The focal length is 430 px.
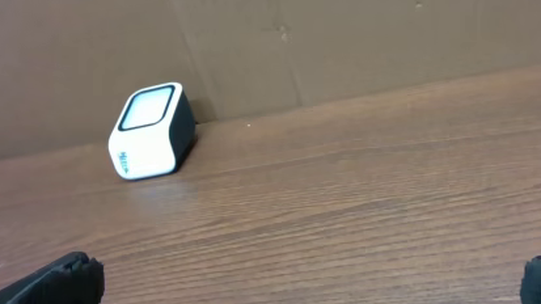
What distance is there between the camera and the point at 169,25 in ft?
2.118

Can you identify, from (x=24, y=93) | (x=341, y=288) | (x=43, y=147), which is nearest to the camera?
(x=341, y=288)

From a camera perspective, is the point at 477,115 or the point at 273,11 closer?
the point at 477,115

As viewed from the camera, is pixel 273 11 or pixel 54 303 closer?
pixel 54 303

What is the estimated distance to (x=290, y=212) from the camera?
17.05 inches

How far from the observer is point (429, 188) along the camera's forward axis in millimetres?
394

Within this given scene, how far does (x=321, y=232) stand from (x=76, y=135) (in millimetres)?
589

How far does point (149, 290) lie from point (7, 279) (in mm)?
193

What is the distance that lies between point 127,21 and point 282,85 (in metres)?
0.254

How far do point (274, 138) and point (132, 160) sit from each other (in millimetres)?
188

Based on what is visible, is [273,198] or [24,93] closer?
[273,198]

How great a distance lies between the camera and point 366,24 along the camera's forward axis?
565mm

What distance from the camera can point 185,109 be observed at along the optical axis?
24.95 inches

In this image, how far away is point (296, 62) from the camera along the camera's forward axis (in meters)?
0.623

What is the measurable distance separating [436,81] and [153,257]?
429 millimetres

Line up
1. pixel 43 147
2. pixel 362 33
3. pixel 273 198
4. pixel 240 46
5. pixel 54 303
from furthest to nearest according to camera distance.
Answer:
pixel 43 147 > pixel 240 46 > pixel 362 33 > pixel 273 198 > pixel 54 303

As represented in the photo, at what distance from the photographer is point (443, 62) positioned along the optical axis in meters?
0.564

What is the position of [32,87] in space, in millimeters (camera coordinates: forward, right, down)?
(782, -412, -115)

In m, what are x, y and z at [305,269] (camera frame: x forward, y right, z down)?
(0.359, 0.030, 0.097)

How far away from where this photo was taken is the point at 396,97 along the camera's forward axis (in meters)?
0.577

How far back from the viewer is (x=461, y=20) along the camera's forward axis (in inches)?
20.81

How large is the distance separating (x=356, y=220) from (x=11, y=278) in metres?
0.374

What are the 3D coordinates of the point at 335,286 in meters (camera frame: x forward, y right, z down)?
(0.333, 0.051, 0.103)
